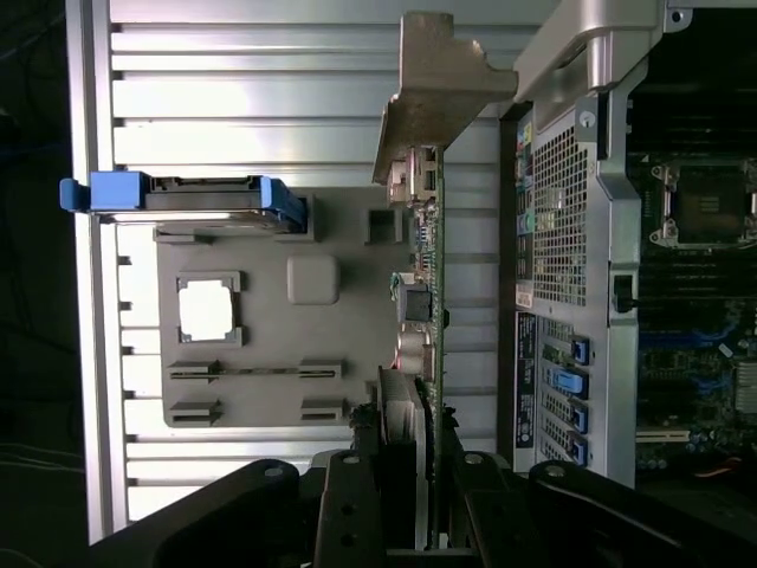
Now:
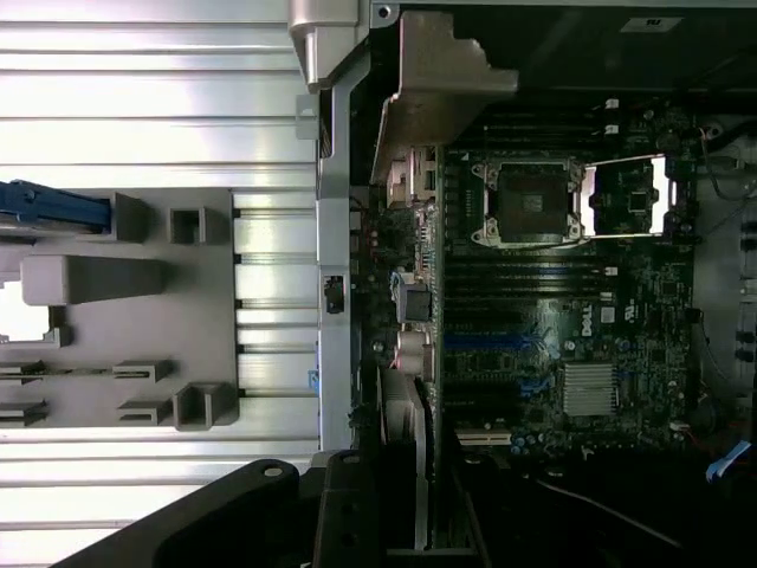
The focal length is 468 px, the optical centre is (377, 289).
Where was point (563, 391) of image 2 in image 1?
[736, 388]
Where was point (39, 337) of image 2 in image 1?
[221, 337]
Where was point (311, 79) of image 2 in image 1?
[596, 83]
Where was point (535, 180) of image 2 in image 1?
[713, 181]
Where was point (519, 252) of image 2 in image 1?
[695, 252]
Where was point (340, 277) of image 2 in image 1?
[627, 276]
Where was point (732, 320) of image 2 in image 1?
out of view
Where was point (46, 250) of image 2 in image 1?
[224, 249]
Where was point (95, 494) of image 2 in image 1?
hidden
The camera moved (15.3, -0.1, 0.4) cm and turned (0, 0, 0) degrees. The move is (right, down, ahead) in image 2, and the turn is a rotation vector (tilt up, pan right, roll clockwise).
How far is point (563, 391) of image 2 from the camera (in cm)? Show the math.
In image 1: (736, 388)
Lens distortion: small
With the camera's turn undone = (736, 388) rotated by (0, 0, 0) degrees = (736, 388)
Disparity in x = 736 - 563 = 173 px
Pixels from centre = 736 - 377 = 359 px
Depth = (focal length * move right - pixels from centre * move ahead) / disparity = (468 * 15.3 - 359 * 0.4) / 173 = (7160.4 - 143.6) / 173 = 7016.8 / 173 = 40.6 cm
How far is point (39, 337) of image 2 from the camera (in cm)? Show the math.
In image 1: (221, 337)
Lens distortion: small
With the camera's turn undone = (221, 337) rotated by (0, 0, 0) degrees = (221, 337)
Disparity in x = 221 - 39 = 182 px
Pixels from centre = 221 - 377 = -156 px
Depth = (focal length * move right - pixels from centre * move ahead) / disparity = (468 * 15.3 - (-156) * 0.4) / 182 = (7160.4 - (-62.4)) / 182 = 7222.8 / 182 = 39.7 cm
